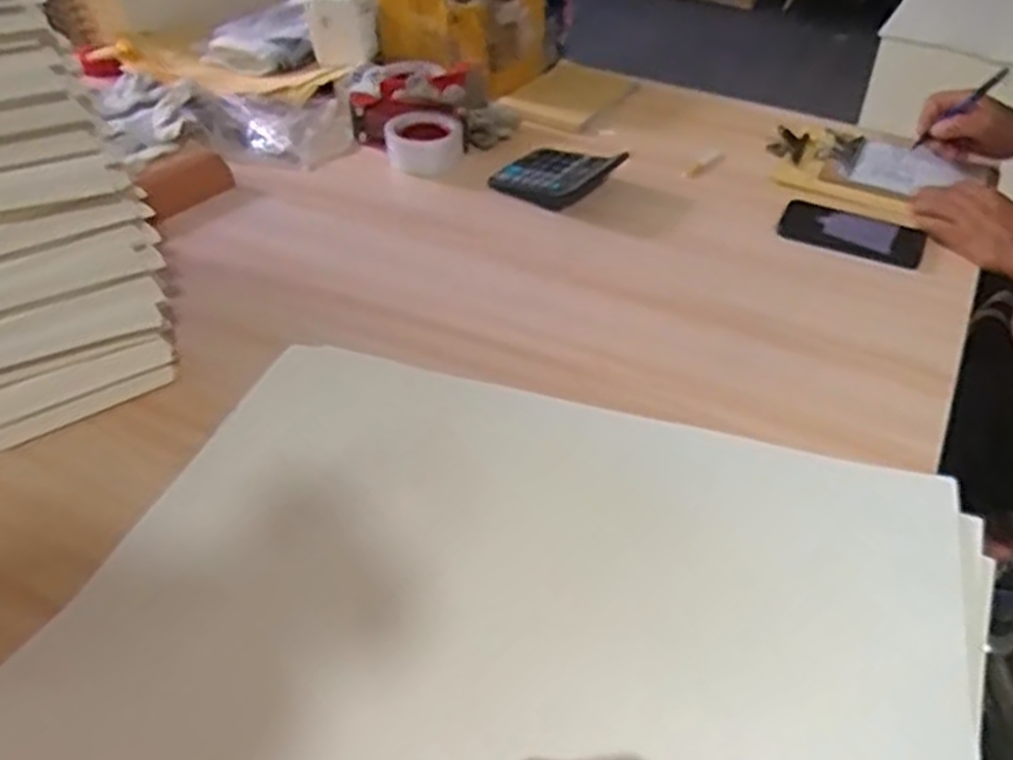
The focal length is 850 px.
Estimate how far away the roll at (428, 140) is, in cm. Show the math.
Edges: (384, 144), (463, 144)
Physical span ≈ 10.1 cm
Span in the image = 463 - 384 = 79 px
Distance from the camera = focal length × physical span / span in the image = 850 × 10.1 / 79 = 108.7 cm
